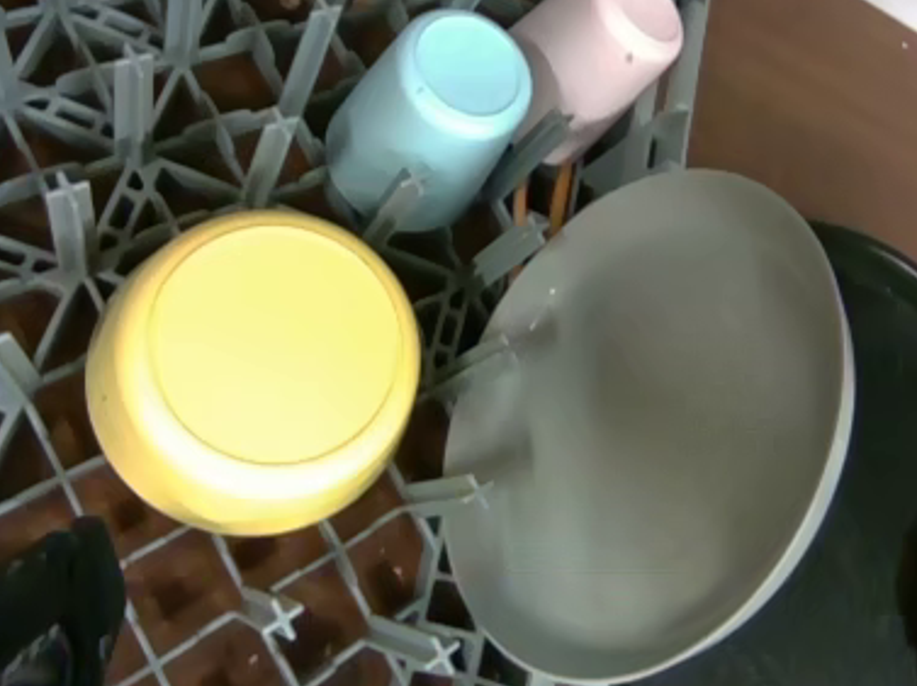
(1) Please compare the yellow bowl and the pale green-white plate and say which is nearer to the camera.
Solution: Going with the yellow bowl.
(2) Planning a pinch grasp on the yellow bowl: how wide is it (millimeters)?
Solution: 105 millimetres, roughly.
(3) what depth is the blue cup at
(Unit: millimeters)
Solution: 297 millimetres, roughly.
